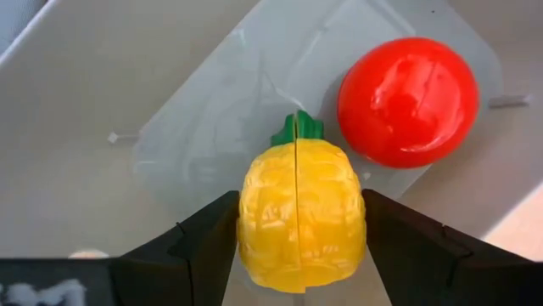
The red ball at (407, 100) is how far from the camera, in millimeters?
Approx. 100 mm
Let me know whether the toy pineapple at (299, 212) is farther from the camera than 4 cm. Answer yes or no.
Yes
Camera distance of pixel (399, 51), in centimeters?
Approx. 10.2 cm
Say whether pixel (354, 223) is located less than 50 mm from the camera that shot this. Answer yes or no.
No
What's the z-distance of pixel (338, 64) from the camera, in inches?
Approx. 5.1 in
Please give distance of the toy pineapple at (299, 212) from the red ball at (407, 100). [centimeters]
Approx. 5.7 cm
